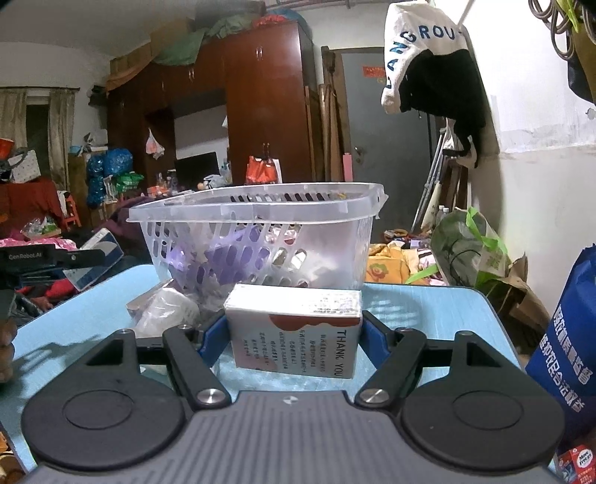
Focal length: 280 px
Query: Which one is more distant from the lens: the point at column 137, row 79 or the point at column 493, row 146?
Result: the point at column 137, row 79
Query: the point at column 320, row 26 vs the point at column 330, row 193, which is further away
Result: the point at column 320, row 26
Query: Give the depth of the point at column 208, row 155 relative to the camera.
Result: about 2.87 meters
